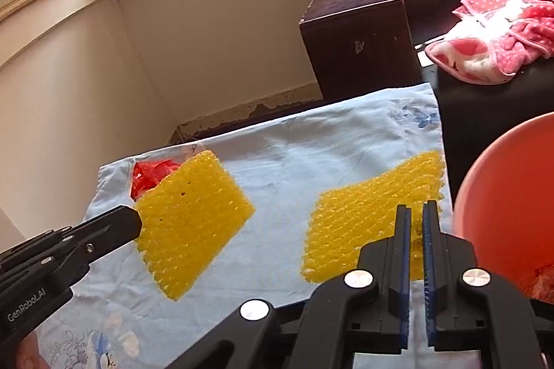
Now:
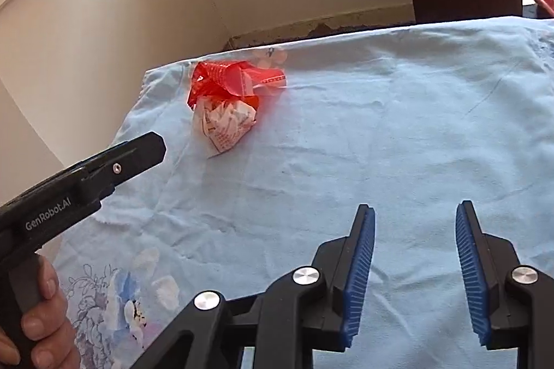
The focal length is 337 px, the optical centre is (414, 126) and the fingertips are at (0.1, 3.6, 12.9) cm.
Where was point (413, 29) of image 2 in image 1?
[300, 116]
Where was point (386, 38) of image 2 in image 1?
[278, 128]
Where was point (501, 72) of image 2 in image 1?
[365, 145]
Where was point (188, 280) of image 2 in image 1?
[144, 334]
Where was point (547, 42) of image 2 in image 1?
[410, 109]
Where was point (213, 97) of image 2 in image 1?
[150, 190]
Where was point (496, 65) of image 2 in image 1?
[362, 139]
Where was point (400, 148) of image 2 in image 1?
[286, 220]
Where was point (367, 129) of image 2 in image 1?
[263, 207]
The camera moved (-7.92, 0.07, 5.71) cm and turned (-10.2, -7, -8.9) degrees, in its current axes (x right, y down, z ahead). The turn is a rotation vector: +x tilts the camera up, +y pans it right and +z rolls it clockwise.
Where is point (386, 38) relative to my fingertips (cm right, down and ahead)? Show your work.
In image 1: (278, 128)
Lens distortion: too large to triangulate
Estimated depth ≈ 32.8 cm
Right of the camera ≈ -2.8 cm
Down from the camera ≈ -8.7 cm
Offset = (right, down, depth) - fingertips = (-2.8, -8.7, 32.8) - (0.1, 3.6, 12.9) = (-2.9, -12.3, 19.9) cm
Would closing now pinch that exact spot? no
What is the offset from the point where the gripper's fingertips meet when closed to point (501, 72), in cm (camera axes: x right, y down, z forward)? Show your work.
In image 1: (365, 145)
Lens distortion: small
With the camera's turn undone = (365, 145) rotated by (10.2, 7, 8.9) degrees = (409, 80)
Parallax in x = 409 - 501 = -92 px
Pixels from centre = 409 - 414 = -5 px
Depth = (focal length × move right - pixels from centre × move ahead) / parallax = (337 × (-7.92) - (-5) × 5.71) / (-92) = (-2669.04 - (-28.55)) / (-92) = -2640.49 / (-92) = 28.7 cm
Right of the camera ≈ 7.7 cm
Down from the camera ≈ -4.7 cm
Offset = (right, down, depth) - fingertips = (7.7, -4.7, 28.7) - (0.1, 3.6, 12.9) = (7.6, -8.3, 15.8) cm
Would closing now pinch that exact spot? no
